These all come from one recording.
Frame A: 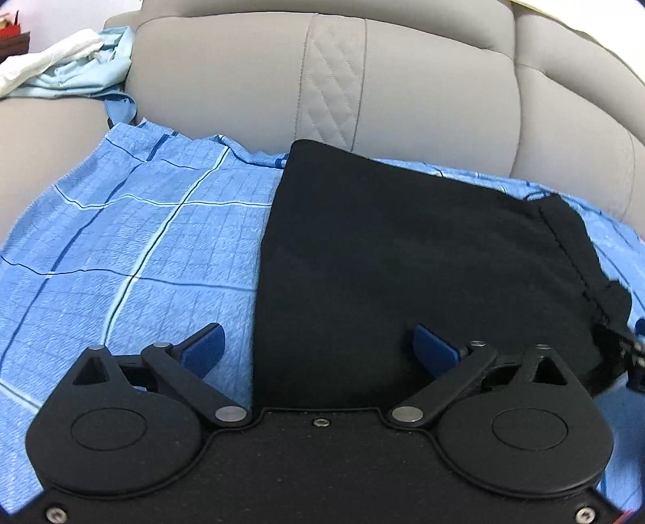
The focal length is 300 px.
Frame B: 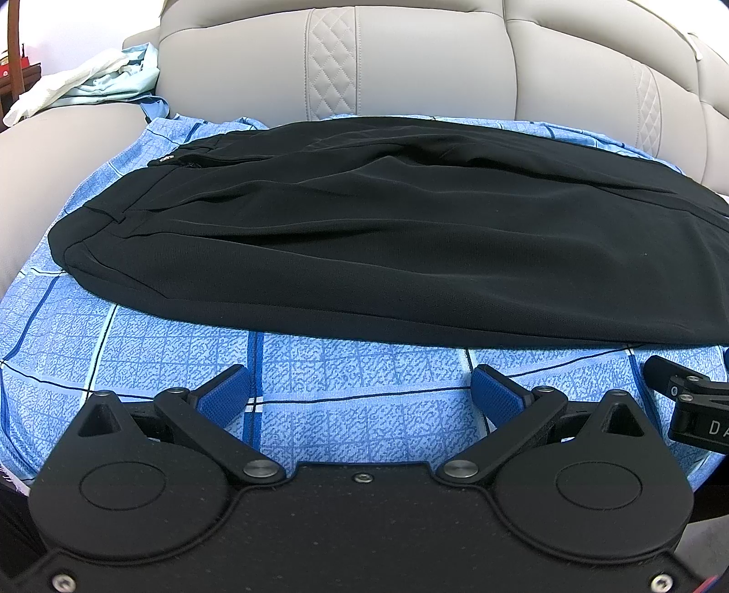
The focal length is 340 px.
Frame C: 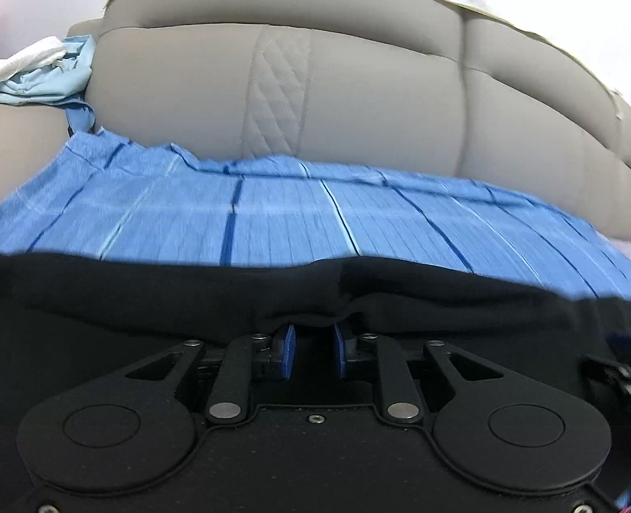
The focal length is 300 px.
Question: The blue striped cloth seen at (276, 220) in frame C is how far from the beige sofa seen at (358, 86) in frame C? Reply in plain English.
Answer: The Euclidean distance from the beige sofa seen at (358, 86) in frame C to the blue striped cloth seen at (276, 220) in frame C measures 10.4 inches.

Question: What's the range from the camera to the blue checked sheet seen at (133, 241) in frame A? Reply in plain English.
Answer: From where the picture was taken, the blue checked sheet seen at (133, 241) in frame A is about 8.6 inches away.

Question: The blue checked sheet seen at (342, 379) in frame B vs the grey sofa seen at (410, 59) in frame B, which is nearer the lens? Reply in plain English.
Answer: Weighing the blue checked sheet seen at (342, 379) in frame B against the grey sofa seen at (410, 59) in frame B for camera distance, the nearer is the blue checked sheet.

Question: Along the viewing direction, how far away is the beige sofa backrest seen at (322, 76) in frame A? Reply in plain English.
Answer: From the look of it, the beige sofa backrest seen at (322, 76) in frame A is 14.1 inches from the camera.

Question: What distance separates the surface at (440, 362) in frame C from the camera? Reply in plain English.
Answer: The camera depth at the surface at (440, 362) in frame C is 3.2 inches.

